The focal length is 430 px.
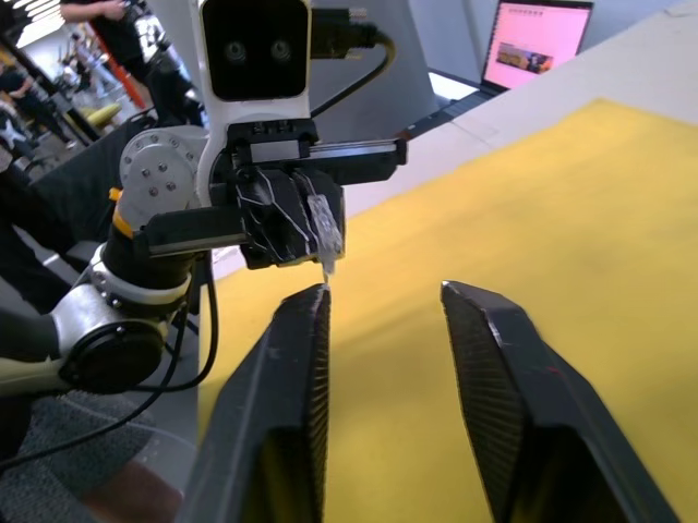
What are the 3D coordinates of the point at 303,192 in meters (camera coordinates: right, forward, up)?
(-0.016, 0.158, 0.024)

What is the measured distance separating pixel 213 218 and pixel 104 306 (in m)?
0.172

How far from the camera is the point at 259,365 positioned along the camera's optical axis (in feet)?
0.221

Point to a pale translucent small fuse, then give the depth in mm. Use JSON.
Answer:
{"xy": [324, 230], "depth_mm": 140}

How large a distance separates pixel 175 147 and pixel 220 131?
0.248ft

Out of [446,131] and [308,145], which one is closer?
[308,145]

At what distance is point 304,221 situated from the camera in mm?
145

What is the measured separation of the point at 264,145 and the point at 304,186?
0.107 feet

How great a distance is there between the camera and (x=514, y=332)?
0.070m

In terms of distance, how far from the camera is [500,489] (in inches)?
2.67

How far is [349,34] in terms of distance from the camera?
0.597 ft

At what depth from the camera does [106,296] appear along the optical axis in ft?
0.958

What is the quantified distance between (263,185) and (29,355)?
22.2 cm

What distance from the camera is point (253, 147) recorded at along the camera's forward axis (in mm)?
176

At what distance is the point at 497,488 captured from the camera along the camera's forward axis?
0.069 metres

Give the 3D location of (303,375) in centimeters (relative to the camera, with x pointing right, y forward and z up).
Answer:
(-0.7, 6.4, -1.8)

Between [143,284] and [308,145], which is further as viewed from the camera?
[143,284]

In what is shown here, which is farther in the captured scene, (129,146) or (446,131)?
(446,131)
